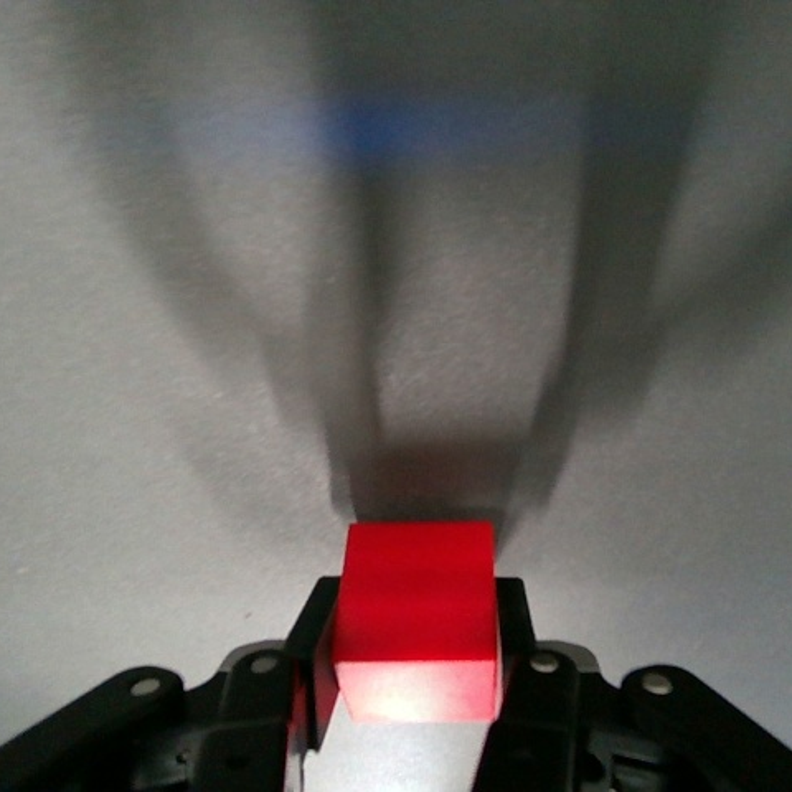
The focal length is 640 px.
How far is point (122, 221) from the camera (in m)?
0.102
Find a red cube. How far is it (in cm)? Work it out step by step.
Position in the image: (416, 627)
Opposite edges: (416, 523), (416, 720)
Size in pixels = 720 - 523 = 197 px
Actual size ≈ 4.5 cm
Distance = focal length · actual size / size in pixels = 640 · 4.5 / 197 = 14.6 cm
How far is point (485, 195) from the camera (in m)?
0.101
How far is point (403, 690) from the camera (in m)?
0.138
